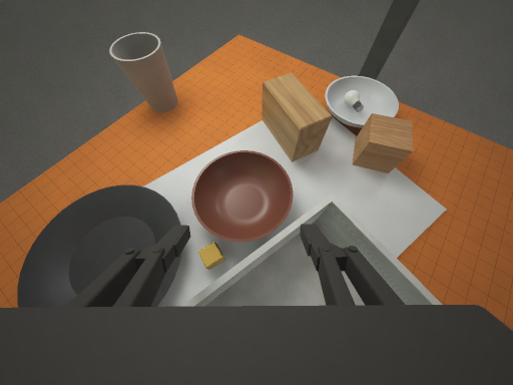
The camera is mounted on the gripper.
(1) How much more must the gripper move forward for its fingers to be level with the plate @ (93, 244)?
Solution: 0.074 metres
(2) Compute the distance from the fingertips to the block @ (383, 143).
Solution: 0.203 metres
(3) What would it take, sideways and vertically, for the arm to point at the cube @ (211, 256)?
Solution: Left: 0.039 metres, down: 0.060 metres
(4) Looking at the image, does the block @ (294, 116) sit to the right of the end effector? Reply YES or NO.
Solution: YES
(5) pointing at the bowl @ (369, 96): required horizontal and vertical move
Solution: Right: 0.195 metres, up: 0.117 metres
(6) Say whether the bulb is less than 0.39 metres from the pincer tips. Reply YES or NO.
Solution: YES
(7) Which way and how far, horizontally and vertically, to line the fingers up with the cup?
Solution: Left: 0.139 metres, up: 0.144 metres
